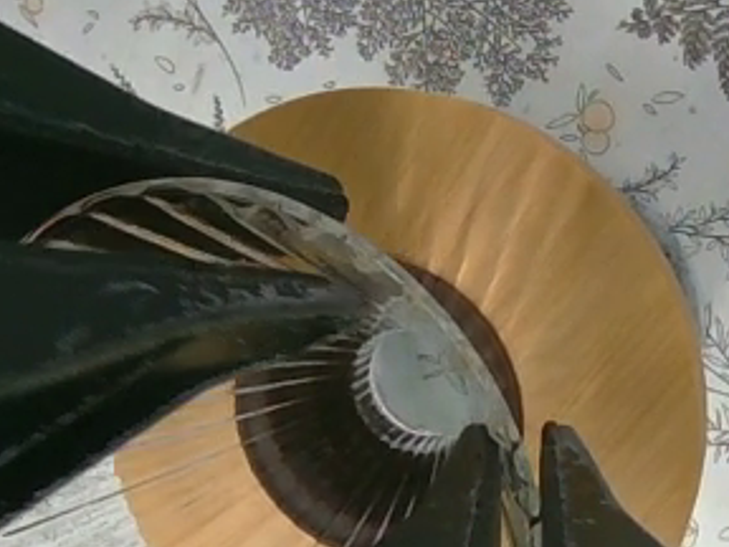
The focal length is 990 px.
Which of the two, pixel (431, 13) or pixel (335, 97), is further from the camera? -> pixel (431, 13)
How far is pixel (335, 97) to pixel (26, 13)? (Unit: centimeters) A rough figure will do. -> 24
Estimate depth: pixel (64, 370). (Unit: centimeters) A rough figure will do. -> 11
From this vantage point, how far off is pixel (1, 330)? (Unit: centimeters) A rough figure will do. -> 11
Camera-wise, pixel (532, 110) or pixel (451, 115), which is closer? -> pixel (451, 115)
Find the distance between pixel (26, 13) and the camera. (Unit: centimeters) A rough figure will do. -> 39
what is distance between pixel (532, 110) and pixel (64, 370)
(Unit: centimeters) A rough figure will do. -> 22
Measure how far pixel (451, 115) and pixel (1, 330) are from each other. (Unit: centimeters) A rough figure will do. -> 9
